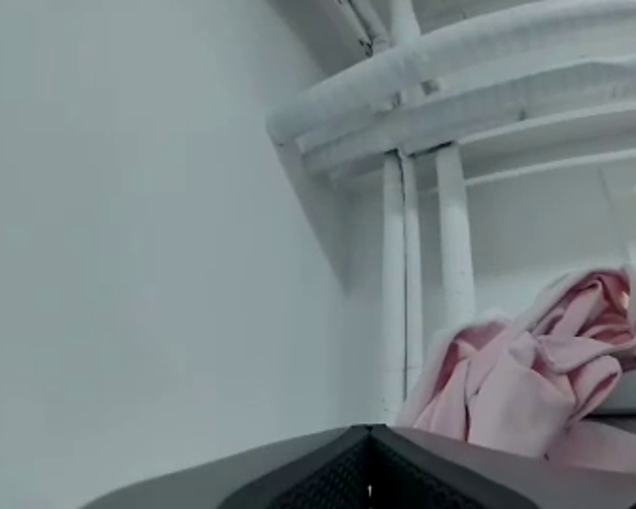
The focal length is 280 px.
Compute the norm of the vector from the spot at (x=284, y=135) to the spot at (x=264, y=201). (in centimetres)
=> 28 centimetres
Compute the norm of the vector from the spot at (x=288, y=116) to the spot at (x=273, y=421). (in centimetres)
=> 97 centimetres
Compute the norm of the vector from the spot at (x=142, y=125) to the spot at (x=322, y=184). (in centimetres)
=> 66 centimetres
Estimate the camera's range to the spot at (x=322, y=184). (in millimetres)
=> 1098 millimetres
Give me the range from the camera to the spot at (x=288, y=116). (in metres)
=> 0.97 metres
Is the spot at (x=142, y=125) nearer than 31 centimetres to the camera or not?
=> no
